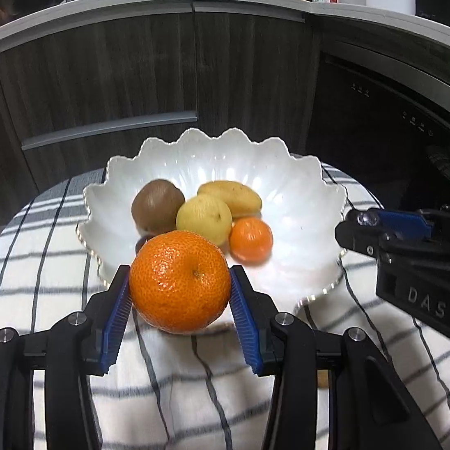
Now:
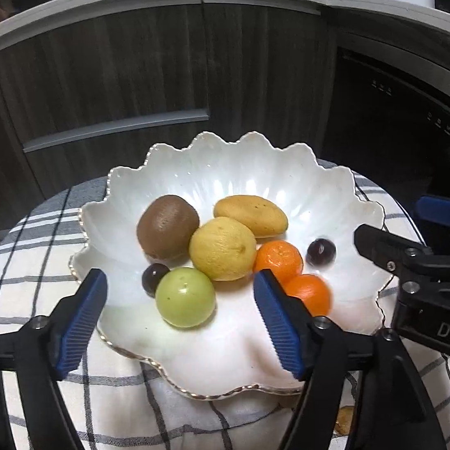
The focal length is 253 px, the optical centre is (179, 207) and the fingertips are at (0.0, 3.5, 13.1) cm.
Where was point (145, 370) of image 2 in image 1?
[137, 324]
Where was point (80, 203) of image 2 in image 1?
[80, 189]
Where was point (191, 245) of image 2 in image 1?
[177, 217]
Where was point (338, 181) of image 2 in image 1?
[307, 168]
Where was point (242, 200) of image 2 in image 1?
[221, 185]
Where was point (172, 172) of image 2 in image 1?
[162, 161]
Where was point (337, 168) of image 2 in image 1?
[306, 157]
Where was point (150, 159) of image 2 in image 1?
[143, 150]
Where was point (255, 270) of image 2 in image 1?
[231, 240]
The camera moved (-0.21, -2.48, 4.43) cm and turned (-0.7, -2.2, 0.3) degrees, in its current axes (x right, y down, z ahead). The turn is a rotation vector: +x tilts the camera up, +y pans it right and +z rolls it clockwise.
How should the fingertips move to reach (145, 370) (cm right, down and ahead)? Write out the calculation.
Match in image 1: (137, 324)
Lens distortion: too large to triangulate
Depth: about 16.6 cm
Right of the camera: about -2.7 cm
Down from the camera: about 12.7 cm
Offset = (right, down, depth) - fingertips = (-2.7, 12.7, 16.6) - (0.0, 3.5, 13.1) = (-2.7, 9.2, 3.5) cm
Between the fingers? no
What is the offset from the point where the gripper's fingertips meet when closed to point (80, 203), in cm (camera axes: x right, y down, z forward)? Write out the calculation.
Match in image 1: (80, 189)
Lens distortion: too large to triangulate
Depth: about 34.1 cm
Right of the camera: about -14.2 cm
Down from the camera: about -0.5 cm
Offset = (right, down, depth) - fingertips = (-14.2, -0.5, 34.1) - (0.0, 3.5, 13.1) = (-14.2, -4.0, 21.0) cm
Between the fingers? no
